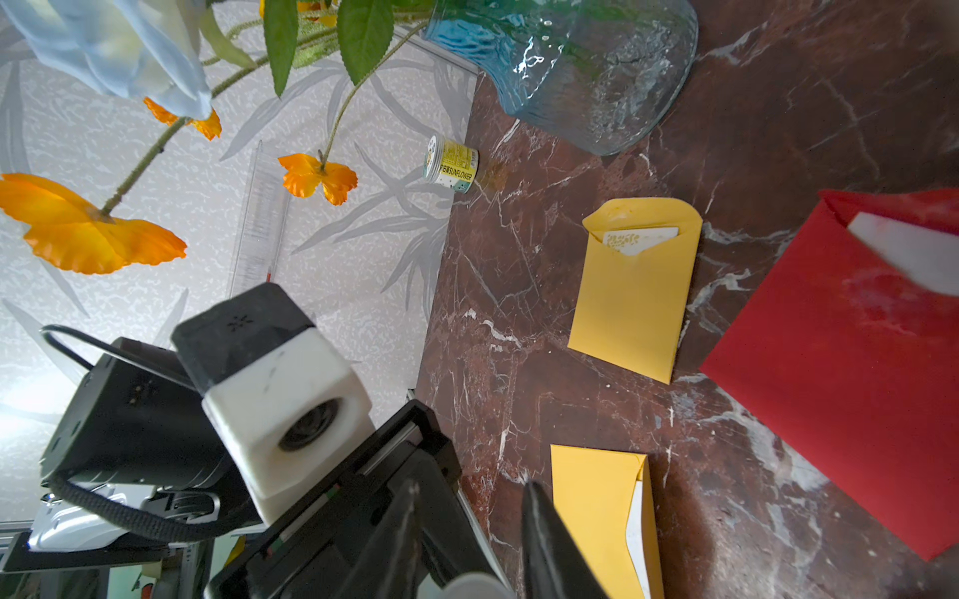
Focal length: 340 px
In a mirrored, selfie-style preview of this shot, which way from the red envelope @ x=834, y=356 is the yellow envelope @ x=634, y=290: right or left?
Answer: right
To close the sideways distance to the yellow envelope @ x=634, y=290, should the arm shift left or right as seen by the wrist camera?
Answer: right
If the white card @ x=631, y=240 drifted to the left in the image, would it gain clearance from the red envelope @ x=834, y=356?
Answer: yes
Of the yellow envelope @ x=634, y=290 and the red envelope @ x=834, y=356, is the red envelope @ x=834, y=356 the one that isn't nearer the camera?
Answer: no
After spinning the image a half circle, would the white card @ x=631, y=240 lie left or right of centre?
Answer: left
